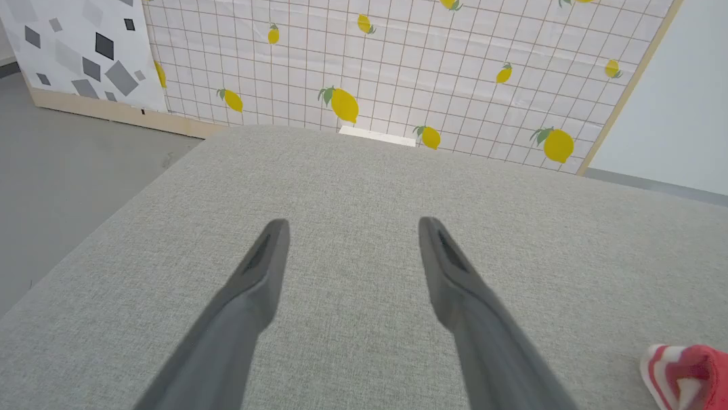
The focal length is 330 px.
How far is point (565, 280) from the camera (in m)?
0.26
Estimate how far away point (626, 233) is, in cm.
32.0
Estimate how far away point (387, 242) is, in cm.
28.0
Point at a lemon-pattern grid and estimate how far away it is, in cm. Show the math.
Position in the image: (478, 64)
Edges: (162, 73), (634, 73)
Apparent size = 634 - 162 = 472 px
Real size ~ 126.6 cm
Distance = focal length * real size / apparent size = 330 * 126.6 / 472 = 88.5 cm
